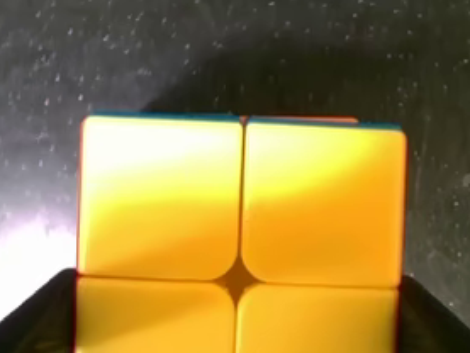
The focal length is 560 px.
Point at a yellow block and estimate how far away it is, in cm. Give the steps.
Location: (155, 348)
Opposite edges: (75, 346), (233, 346)
Size in the image = 233 − 75 = 158 px
Physical size ≈ 2.4 cm
Distance = focal length × physical size / size in the image = 560 × 2.4 / 158 = 8.5 cm
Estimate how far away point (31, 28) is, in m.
0.134
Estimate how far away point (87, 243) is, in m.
0.085
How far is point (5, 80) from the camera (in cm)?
13.4
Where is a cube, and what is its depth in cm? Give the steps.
Location: (324, 168)
Opposite edges: (243, 200), (402, 208)
Size in the image = √((402 − 243)² + (208 − 200)²) = 159 px
Physical size ≈ 2.5 cm
Distance = focal length × physical size / size in the image = 560 × 2.5 / 159 = 8.8 cm
